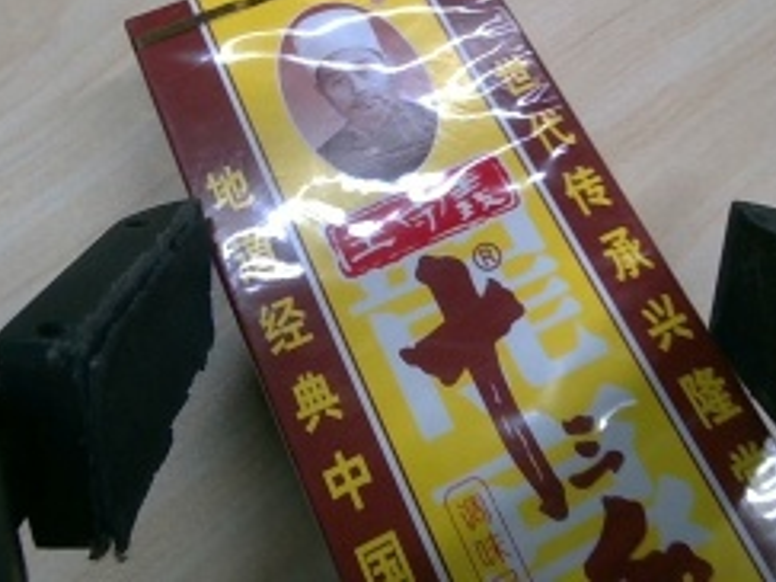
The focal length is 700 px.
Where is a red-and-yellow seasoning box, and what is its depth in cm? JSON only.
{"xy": [528, 436], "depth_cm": 9.0}
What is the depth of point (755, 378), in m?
0.092
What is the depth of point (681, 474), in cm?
8.9
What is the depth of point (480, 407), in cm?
9.2
